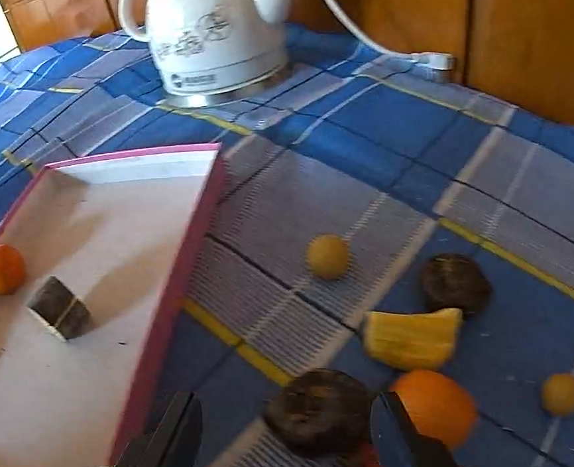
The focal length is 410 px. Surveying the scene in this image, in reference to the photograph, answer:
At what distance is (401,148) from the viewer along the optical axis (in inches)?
13.11

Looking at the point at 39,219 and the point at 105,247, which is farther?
the point at 39,219

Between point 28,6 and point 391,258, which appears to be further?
point 28,6

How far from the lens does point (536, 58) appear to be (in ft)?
1.157

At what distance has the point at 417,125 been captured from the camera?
35.6cm

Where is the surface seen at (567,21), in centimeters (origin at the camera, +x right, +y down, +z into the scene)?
(28.0, -22.9, 30.2)

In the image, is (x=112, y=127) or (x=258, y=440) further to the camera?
(x=112, y=127)

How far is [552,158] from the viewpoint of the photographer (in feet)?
1.034

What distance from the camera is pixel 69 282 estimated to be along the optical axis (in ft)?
0.886

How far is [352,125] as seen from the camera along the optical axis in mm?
360

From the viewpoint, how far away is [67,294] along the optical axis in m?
0.216

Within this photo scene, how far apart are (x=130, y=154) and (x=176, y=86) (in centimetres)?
14.0

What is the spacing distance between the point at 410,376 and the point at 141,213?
0.235m

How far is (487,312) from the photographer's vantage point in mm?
223

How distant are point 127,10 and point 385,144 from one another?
1.190ft

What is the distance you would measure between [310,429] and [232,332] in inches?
3.37

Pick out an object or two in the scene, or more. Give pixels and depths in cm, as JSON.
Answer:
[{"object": "yellow ridged slice", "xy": [413, 335], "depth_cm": 19.0}, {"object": "dark round wrinkled fruit", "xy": [317, 417], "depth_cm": 16.3}]

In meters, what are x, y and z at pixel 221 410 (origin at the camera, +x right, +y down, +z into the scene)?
(-0.034, 0.092, 0.197)
